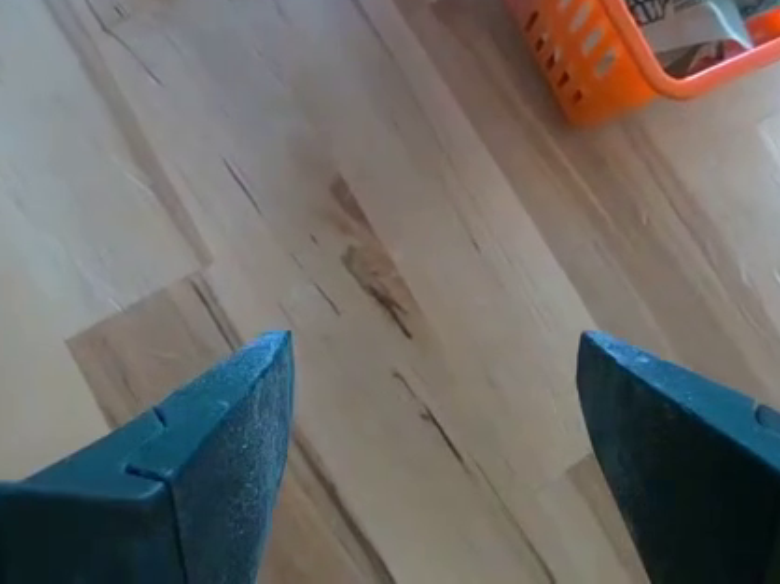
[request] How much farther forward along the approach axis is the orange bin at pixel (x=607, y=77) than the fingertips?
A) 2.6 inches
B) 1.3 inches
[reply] A) 2.6 inches
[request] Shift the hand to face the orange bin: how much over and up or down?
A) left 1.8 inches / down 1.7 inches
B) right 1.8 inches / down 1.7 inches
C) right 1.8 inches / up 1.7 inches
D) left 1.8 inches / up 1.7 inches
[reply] C) right 1.8 inches / up 1.7 inches
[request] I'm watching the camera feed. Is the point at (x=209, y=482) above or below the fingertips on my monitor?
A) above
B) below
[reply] B) below
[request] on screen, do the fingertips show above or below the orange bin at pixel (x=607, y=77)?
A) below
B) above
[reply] A) below
